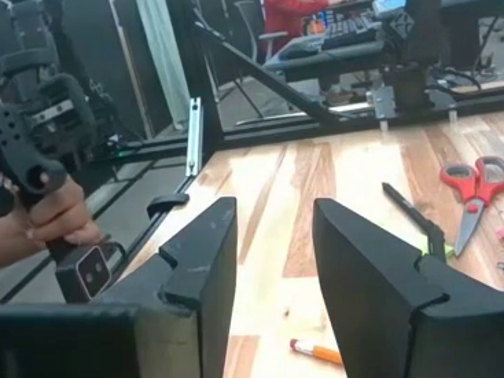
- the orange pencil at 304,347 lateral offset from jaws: 4 centimetres right
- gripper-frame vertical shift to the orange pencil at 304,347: 21 centimetres down
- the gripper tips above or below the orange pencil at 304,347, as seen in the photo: above
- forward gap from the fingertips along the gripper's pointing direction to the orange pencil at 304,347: 16 centimetres
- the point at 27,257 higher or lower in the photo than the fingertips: lower
